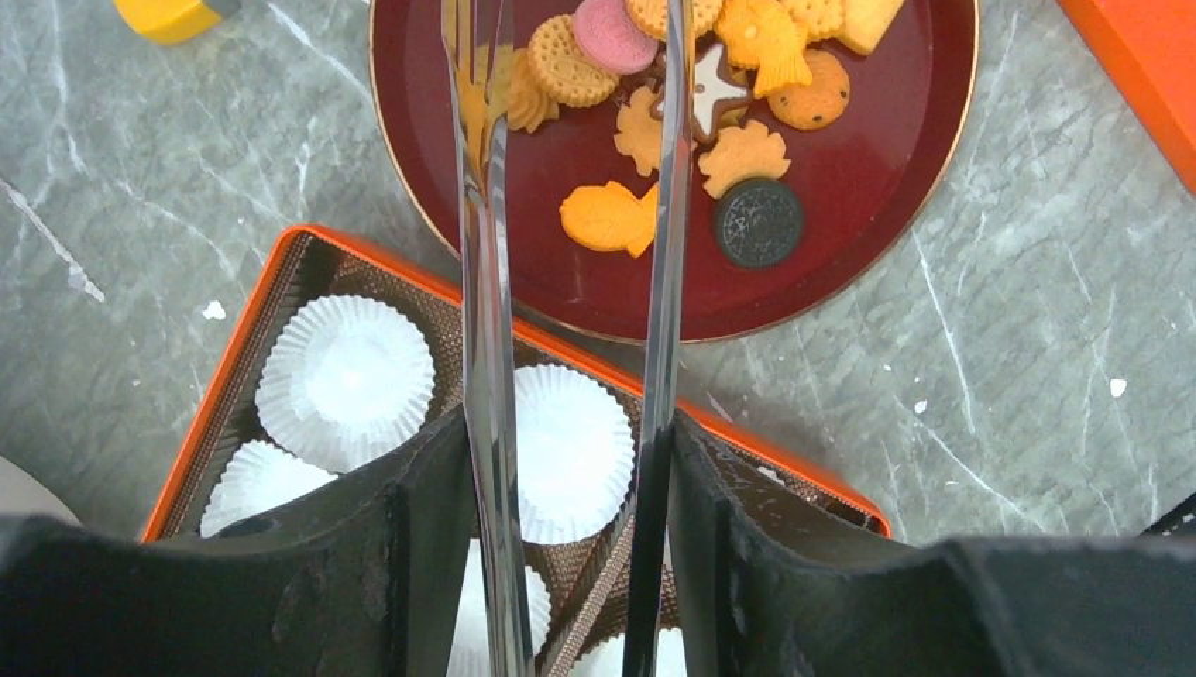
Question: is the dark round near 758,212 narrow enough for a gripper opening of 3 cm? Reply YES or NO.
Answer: NO

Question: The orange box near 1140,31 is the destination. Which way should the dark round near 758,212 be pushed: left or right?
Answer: Right

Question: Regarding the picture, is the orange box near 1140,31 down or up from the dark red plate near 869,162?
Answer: Up

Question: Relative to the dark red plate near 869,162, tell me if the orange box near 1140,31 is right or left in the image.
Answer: Right

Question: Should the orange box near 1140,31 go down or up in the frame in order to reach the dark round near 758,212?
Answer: Down

